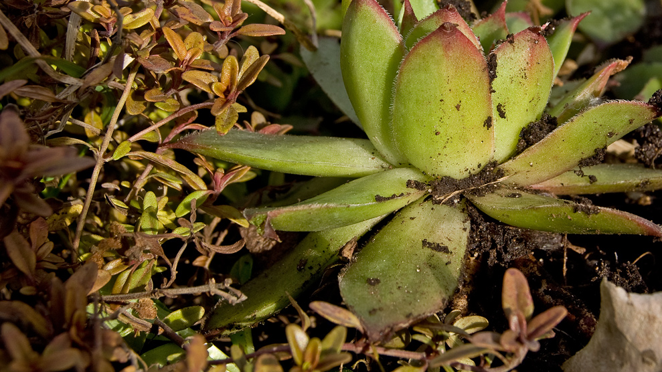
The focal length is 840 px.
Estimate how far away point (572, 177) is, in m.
0.171
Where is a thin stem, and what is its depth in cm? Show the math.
Location: (101, 160)
Opposite edges: (73, 255), (135, 64)
Span in pixels = √((135 − 73)² + (255 − 64)²) = 201 px
Actual span ≈ 3.8 cm
Distance from the camera = focal length × actual span ÷ span in pixels = 840 × 3.8 ÷ 201 = 15.9 cm
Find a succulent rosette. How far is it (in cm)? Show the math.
Location: (438, 151)
Opposite edges: (213, 316), (622, 67)
Span in pixels = √((622 − 213)² + (316 − 67)²) = 479 px
Actual span ≈ 9.4 cm
Distance from the camera = focal length × actual span ÷ span in pixels = 840 × 9.4 ÷ 479 = 16.5 cm
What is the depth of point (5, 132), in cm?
12.8
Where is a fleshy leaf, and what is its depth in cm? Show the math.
Location: (288, 153)
Opposite edges: (173, 144), (389, 164)
Span in pixels = √((389 − 173)² + (164 − 144)²) = 217 px
Actual span ≈ 4.3 cm
Distance from the camera = focal length × actual span ÷ span in pixels = 840 × 4.3 ÷ 217 = 16.6 cm
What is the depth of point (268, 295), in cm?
16.2
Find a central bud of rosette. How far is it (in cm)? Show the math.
Location: (440, 77)
Opposite edges: (344, 20), (523, 126)
Span in pixels = √((523 − 344)² + (126 − 20)²) = 208 px
Actual span ≈ 4.1 cm
Distance from the camera = focal length × actual span ÷ span in pixels = 840 × 4.1 ÷ 208 = 16.6 cm
